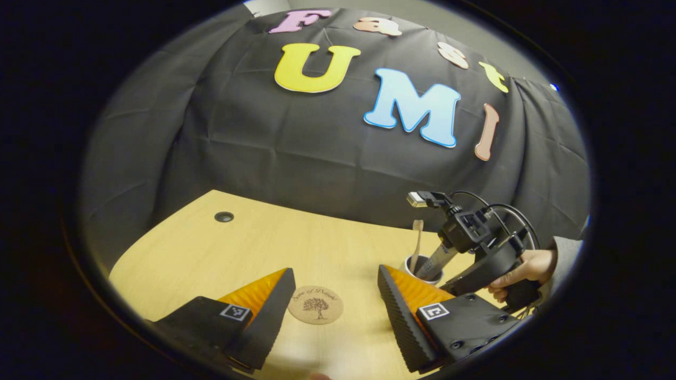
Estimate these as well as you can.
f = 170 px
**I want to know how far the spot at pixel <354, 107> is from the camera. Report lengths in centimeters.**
About 60.3 cm.

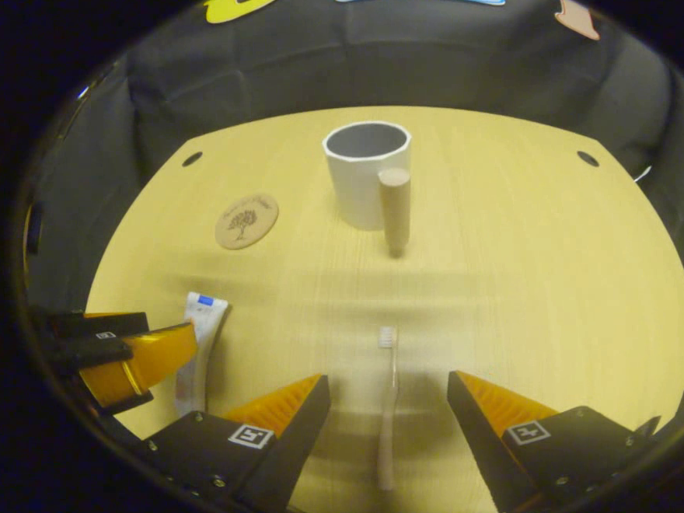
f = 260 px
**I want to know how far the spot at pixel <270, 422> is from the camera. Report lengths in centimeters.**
About 8.5 cm.

